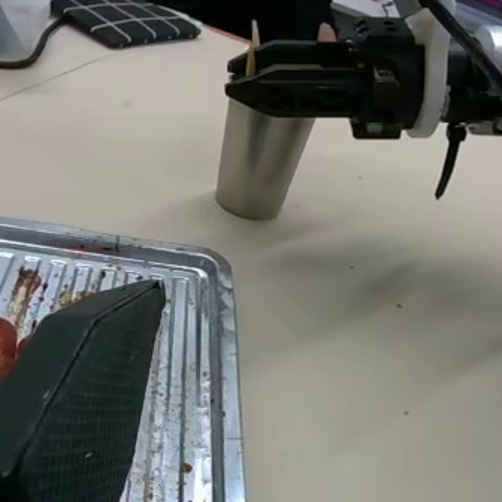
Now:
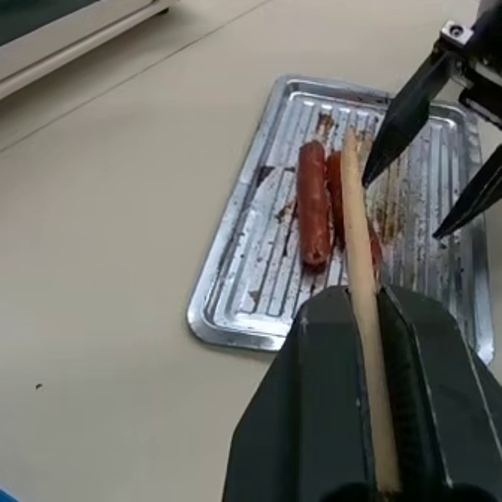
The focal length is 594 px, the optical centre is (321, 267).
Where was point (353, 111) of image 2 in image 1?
[70, 263]
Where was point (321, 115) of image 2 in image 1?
[24, 272]
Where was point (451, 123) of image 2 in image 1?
[201, 273]
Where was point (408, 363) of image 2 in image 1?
on the gripper
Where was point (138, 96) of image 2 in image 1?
out of view
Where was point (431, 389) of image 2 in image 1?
on the gripper
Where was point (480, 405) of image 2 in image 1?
on the gripper
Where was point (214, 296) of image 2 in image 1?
out of view
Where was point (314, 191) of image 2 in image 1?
out of view
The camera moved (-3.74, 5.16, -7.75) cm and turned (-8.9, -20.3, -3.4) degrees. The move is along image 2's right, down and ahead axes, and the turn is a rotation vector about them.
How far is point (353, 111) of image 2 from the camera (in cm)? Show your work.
Match in image 1: (70, 263)
Lens distortion: small
With the camera's turn undone = (70, 263) rotated by (8.9, 20.3, 3.4) degrees = (296, 165)
Shift in x = 296 − 353 = -57 px
Pixels from centre = 296 − 321 = -25 px
Depth = (focal length × move right − pixels from centre × move ahead) ÷ shift = (594 × (-3.74) − (-25) × (-7.75)) ÷ (-57) = (-2221.56 − 193.75) ÷ (-57) = -2415.31 ÷ (-57) = 42.4 cm
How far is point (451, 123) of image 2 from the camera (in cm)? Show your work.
Match in image 1: (201, 273)
Lens distortion: small
With the camera's turn undone = (201, 273) rotated by (8.9, 20.3, 3.4) degrees = (417, 179)
Shift in y = 179 − 123 = 56 px
Pixels from centre = 179 − 267 = -88 px
Depth = (focal length × move down − pixels from centre × move ahead) ÷ shift = (594 × 5.16 − (-88) × (-7.75)) ÷ 56 = (3065.04 − 682) ÷ 56 = 2383.04 ÷ 56 = 42.6 cm
